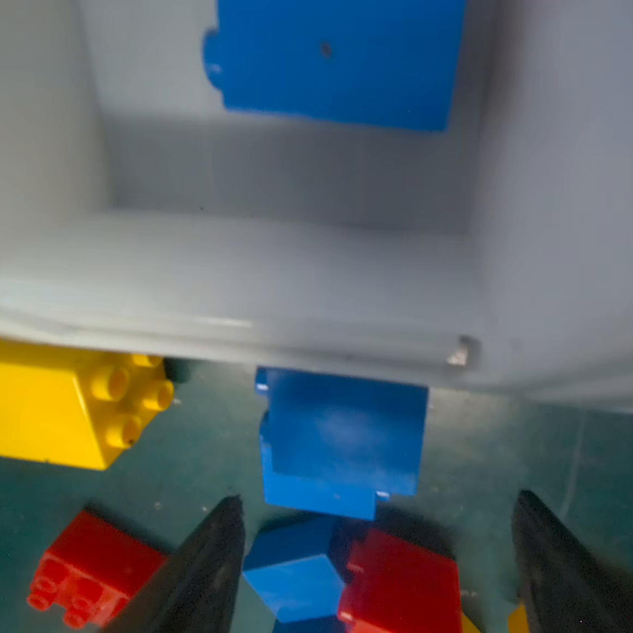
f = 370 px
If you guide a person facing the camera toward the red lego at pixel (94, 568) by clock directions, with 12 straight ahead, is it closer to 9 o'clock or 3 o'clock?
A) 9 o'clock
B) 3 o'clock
B
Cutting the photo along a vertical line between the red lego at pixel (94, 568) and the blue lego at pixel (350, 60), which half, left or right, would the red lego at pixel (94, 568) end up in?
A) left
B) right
A
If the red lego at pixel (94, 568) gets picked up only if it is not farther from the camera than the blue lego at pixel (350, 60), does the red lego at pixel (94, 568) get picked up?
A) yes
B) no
B
